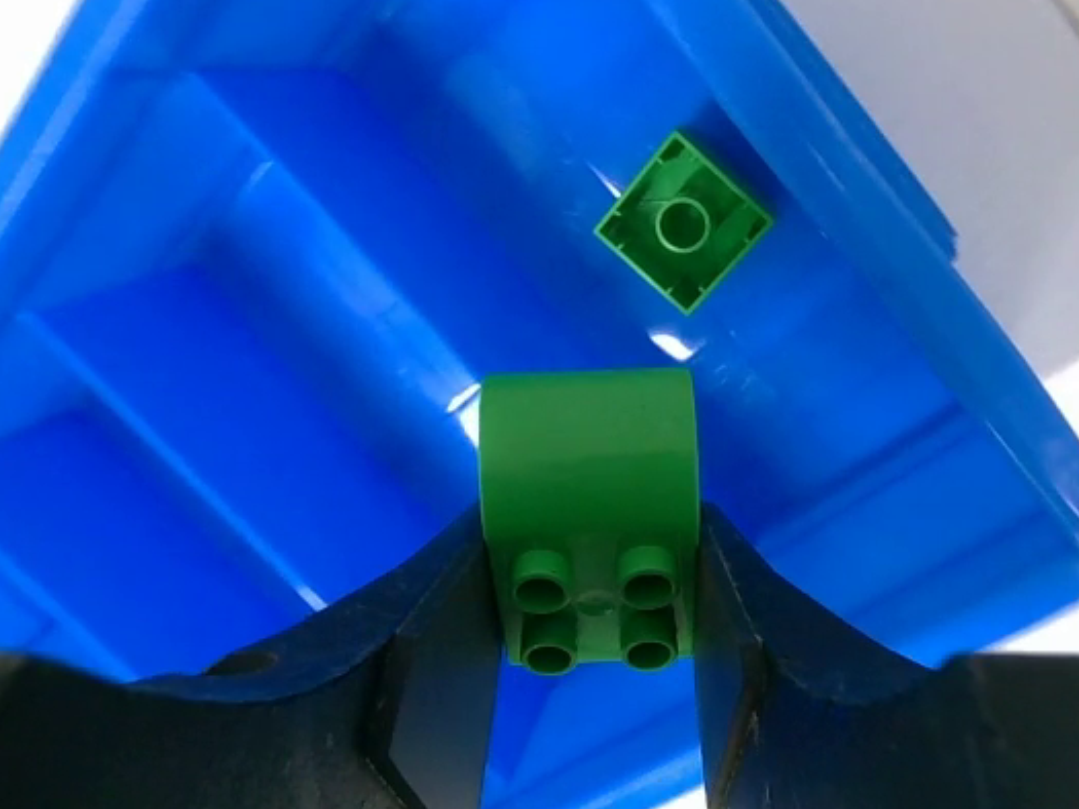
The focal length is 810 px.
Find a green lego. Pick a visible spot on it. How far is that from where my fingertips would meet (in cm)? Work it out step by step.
Where the fingertips would meet: pixel (598, 518), depth: about 14.9 cm
Green lego: pixel (586, 452), depth: about 12.6 cm
Forward = object depth - fingertip depth = 12.6 - 14.9 = -2.3 cm
Right of the fingertips: about -0.1 cm
Down from the fingertips: about -1.3 cm
Total distance = sqrt(forward^2 + right^2 + down^2) = sqrt((-2.3)^2 + (-0.1)^2 + (-1.3)^2) = 2.6 cm
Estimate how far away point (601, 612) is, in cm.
13.6
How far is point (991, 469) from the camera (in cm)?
18.0
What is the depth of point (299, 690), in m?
0.063
